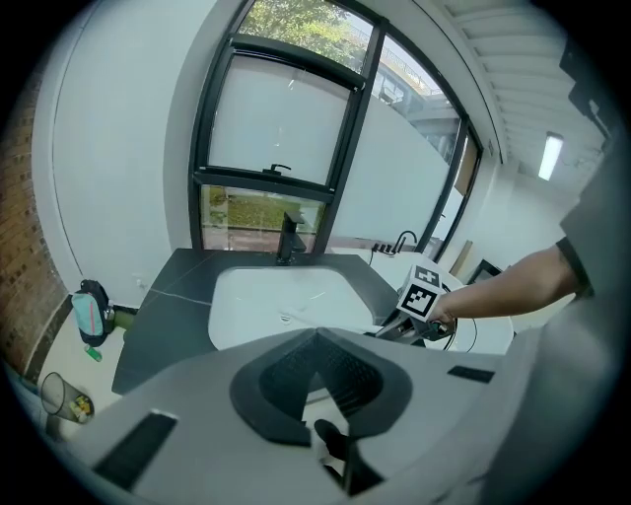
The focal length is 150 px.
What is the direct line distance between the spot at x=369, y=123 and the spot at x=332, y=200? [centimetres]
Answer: 76.3
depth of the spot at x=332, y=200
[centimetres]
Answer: 115.3
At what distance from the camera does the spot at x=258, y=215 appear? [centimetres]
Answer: 106.9
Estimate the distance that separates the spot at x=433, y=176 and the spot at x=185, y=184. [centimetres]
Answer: 261.5
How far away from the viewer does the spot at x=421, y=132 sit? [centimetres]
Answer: 117.3
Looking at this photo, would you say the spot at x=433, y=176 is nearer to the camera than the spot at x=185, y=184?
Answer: nope
